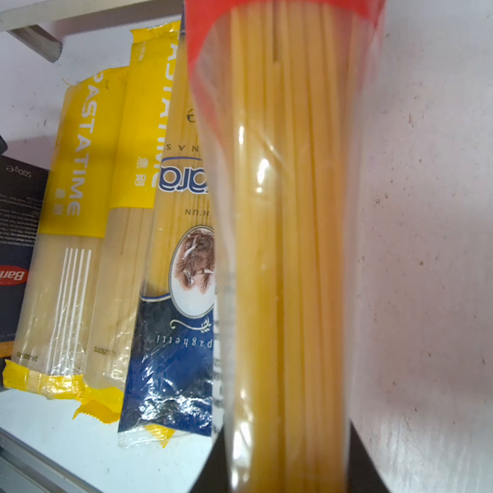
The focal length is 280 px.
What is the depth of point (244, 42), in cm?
7.1
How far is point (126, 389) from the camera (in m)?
0.19
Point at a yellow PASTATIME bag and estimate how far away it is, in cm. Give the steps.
Location: (63, 272)
Opposite edges: (41, 393), (86, 80)
Size in the image = √((86 − 41)² + (393 − 80)²) = 316 px
True size ≈ 25.8 cm
Depth = focal length × true size / size in the image = 280 × 25.8 / 316 = 22.9 cm
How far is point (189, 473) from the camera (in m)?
0.20
